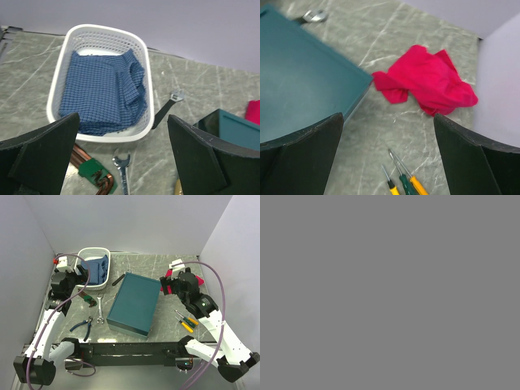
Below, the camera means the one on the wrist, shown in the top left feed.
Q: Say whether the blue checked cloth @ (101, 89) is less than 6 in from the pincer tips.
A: no
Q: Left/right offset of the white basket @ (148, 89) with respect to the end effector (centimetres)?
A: My estimate is 5.4 cm right.
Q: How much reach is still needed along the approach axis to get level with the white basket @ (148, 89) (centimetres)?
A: 20.7 cm along the approach axis.
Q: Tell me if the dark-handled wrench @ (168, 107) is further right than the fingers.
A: yes
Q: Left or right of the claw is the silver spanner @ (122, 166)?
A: From what I can see, left.
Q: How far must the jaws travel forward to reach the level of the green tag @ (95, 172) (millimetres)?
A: 12 mm along the approach axis.
